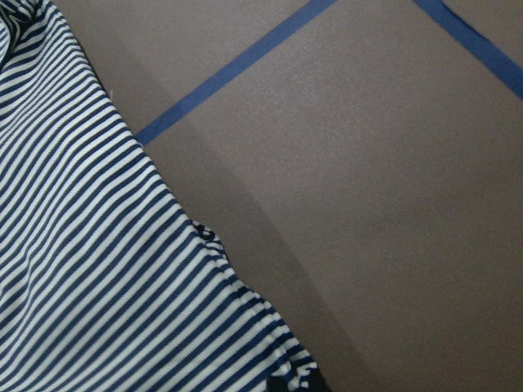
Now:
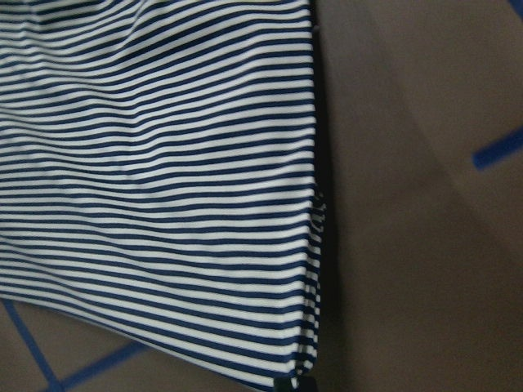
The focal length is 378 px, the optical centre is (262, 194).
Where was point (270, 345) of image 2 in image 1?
out of view
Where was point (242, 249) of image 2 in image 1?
out of view
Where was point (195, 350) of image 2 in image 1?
out of view
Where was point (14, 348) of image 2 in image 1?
out of view
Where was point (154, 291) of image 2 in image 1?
out of view
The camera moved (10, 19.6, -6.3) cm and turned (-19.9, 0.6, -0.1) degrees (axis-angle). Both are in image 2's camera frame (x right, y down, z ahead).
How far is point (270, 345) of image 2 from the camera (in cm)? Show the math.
Match in image 1: out of view, so can't triangulate
Depth by eye ≈ 20.0 cm
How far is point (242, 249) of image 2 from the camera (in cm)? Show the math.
Match in image 1: out of view, so can't triangulate
Depth by eye ≈ 22.5 cm
